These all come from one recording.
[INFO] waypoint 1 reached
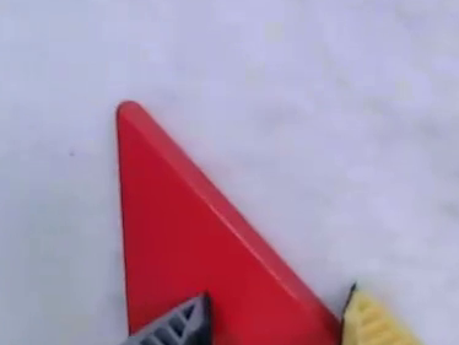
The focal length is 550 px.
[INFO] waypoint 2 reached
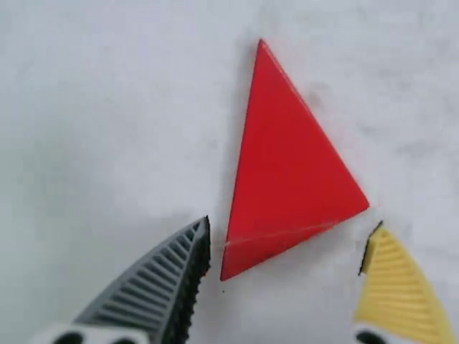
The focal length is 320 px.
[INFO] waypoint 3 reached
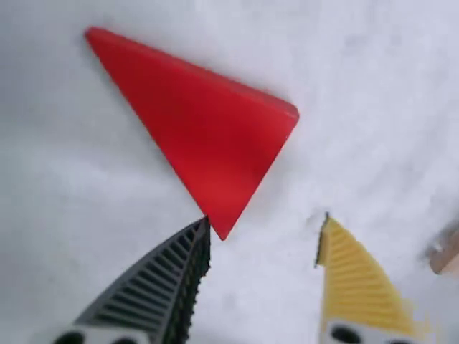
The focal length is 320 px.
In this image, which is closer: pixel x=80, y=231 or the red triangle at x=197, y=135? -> The red triangle at x=197, y=135.
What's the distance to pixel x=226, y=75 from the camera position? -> Roughly 107 mm.
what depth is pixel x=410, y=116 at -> Roughly 119 mm.
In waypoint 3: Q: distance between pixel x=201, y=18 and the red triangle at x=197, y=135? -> Roughly 36 mm.
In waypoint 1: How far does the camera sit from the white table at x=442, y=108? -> Roughly 110 mm.
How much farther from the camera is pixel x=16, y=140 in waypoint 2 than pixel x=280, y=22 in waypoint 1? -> 21 mm.
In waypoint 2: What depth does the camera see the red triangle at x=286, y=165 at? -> Roughly 116 mm.
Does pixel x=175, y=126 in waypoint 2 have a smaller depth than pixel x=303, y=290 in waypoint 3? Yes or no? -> Yes.
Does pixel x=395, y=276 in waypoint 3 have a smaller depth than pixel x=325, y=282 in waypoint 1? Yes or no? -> No.
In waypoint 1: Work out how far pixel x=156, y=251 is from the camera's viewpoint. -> Roughly 128 mm.
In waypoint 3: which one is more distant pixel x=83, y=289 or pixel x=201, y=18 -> Pixel x=83, y=289.
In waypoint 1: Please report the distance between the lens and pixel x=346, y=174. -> Roughly 118 mm.
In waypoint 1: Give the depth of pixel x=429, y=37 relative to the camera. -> Roughly 107 mm.
